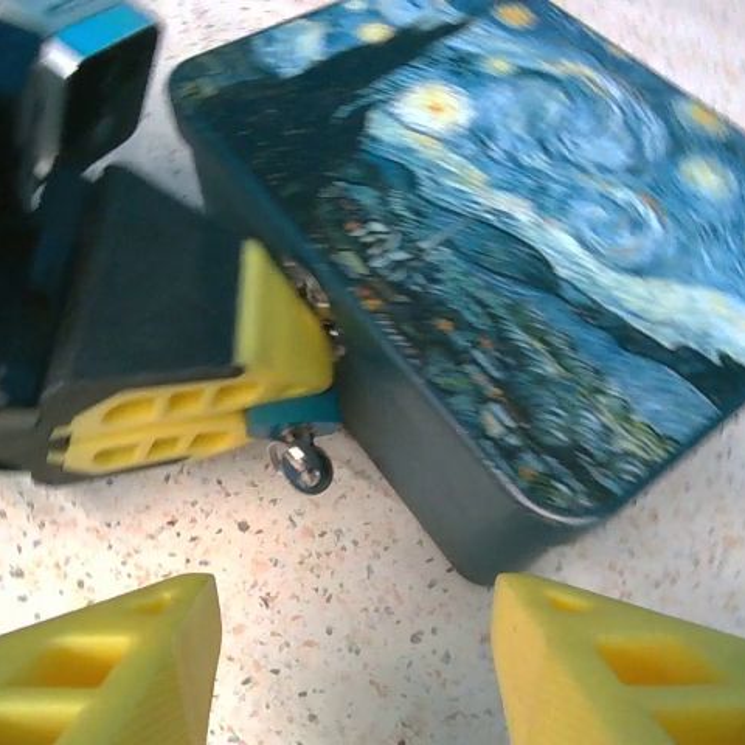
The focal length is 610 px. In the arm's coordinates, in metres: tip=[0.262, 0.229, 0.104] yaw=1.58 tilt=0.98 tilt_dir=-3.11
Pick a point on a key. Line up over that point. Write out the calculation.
Key: at (308, 463)
Spot straight below the gripper: (366, 661)
Error right in the image: about -0.013 m
Error up in the image: about 0.041 m
Image right, in the arm's axes = (cos(yaw), sin(yaw)) = (cos(1.58), sin(1.58)) = (-0.009, 1.000)
Image up, in the arm's axes = (-sin(yaw), cos(yaw)) = (-1.000, -0.009)
Move = error right * image right + error up * image up = -0.013 * (-0.009, 1.000) + 0.041 * (-1.000, -0.009) = (-0.041, -0.013) m
Goal = tip + move = (0.262, 0.229) + (-0.041, -0.013) = (0.221, 0.216) m
Distance to move = sqrt((-0.041)^2 + (-0.013)^2) = 0.043 m
Already lined up (within 0.02 m)? 0.043 >= 0.02, so no
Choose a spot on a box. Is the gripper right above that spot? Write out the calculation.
Box: at (547, 263)
Spot straight below the gripper: (366, 661)
Error right in the image: about 0.048 m
Error up in the image: about 0.083 m
Image right, in the arm's axes = (cos(yaw), sin(yaw)) = (cos(1.58), sin(1.58)) = (-0.009, 1.000)
Image up, in the arm's axes = (-sin(yaw), cos(yaw)) = (-1.000, -0.009)
Move = error right * image right + error up * image up = 0.048 * (-0.009, 1.000) + 0.083 * (-1.000, -0.009) = (-0.083, 0.047) m
Goal = tip + move = (0.262, 0.229) + (-0.083, 0.047) = (0.179, 0.276) m
Distance to move = sqrt((-0.083)^2 + 0.047^2) = 0.095 m
Lined up (within 0.02 m)? 0.095 >= 0.02, so no
